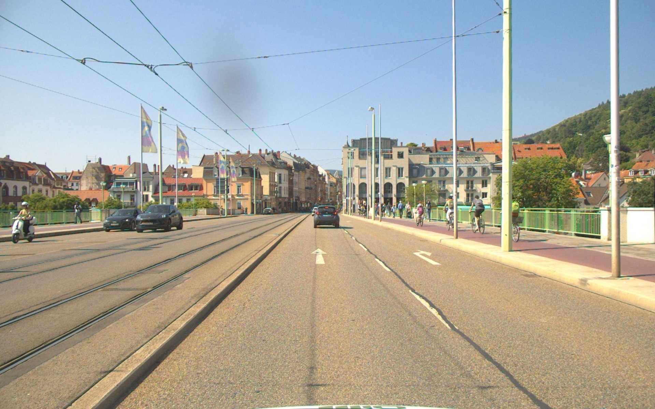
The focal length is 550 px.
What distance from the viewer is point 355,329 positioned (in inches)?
264

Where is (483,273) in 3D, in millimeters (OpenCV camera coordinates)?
(3421, 1563, 12488)

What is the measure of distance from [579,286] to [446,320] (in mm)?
4478

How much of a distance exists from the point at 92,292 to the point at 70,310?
62.5 inches

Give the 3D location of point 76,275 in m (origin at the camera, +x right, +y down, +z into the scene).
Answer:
(-5.18, 1.44, 11.14)

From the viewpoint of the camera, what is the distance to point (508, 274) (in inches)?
486

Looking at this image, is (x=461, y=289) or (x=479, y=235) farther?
(x=479, y=235)

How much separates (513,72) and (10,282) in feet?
45.1

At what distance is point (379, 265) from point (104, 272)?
637 cm

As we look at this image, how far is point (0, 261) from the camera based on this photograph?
1542 centimetres

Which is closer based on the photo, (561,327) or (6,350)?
(6,350)

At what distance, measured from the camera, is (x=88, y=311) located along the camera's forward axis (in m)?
7.44

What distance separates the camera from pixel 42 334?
617 cm

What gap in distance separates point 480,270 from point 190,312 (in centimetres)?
796

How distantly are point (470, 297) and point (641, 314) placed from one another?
2.52 meters

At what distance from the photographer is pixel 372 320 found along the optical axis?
7250 mm

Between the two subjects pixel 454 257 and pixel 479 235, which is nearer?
pixel 454 257

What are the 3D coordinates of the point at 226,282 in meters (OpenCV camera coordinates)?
(-1.94, 1.40, 10.01)

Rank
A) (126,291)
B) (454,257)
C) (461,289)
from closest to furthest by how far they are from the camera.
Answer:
1. (126,291)
2. (461,289)
3. (454,257)

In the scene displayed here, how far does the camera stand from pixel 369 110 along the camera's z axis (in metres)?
55.5

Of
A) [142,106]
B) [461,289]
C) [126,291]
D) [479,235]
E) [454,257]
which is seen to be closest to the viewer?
[126,291]

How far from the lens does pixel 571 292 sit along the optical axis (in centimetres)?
966

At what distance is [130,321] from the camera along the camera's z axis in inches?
267
